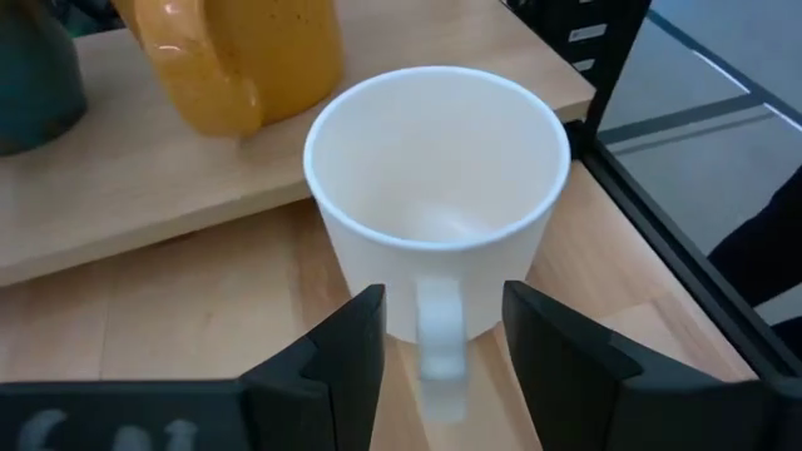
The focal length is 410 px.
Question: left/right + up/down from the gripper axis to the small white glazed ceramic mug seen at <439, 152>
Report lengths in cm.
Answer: Right 0.4 cm, up 2.8 cm.

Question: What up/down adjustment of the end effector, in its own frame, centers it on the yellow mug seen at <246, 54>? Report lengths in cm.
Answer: Up 6.7 cm.

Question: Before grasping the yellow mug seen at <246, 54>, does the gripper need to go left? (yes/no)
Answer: Yes.

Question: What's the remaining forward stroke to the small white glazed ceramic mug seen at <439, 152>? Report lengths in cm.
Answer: Approx. 7.1 cm.

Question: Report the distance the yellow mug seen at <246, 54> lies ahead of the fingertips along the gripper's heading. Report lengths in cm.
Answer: Approx. 9.3 cm.

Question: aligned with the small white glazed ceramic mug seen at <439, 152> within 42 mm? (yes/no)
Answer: Yes.

